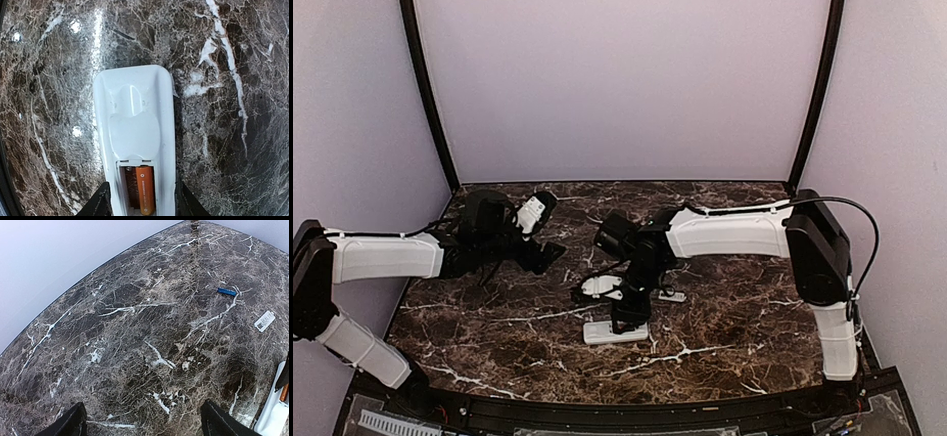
What distance separates the white remote control at pixel [134, 135] from the orange battery at pixel [145, 189]? 3.8 centimetres.
Depth-wise, the point at [92, 163] or the white remote control at pixel [134, 135]: which comes first? The white remote control at pixel [134, 135].
How far away from the viewer does the orange battery at pixel [145, 189] sit? 9.5 centimetres.
Tell me the distance from the camera to the point at [149, 8]. 10.0 centimetres.
How far does the marble table at pixel [249, 135] lie from the point of view of this shot? 10.4 centimetres.
Is the point at [57, 112] less than 22 centimetres away from where the picture was taken? Reply YES or NO. YES.
What's the camera depth reading for the point at [26, 74]? 11.6 centimetres.
What distance is the point at [52, 41] from the camera at? 11.0 centimetres.
